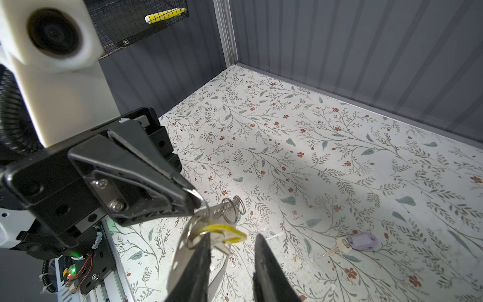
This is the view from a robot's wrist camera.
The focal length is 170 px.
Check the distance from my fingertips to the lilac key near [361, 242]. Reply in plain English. The gap between the jaw tips and the lilac key near [361, 242] is about 33.8 cm.
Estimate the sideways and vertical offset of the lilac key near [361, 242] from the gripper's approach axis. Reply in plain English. The alignment correction needed for the lilac key near [361, 242] in the end effector's frame is 23.3 cm to the right and 19.6 cm down.
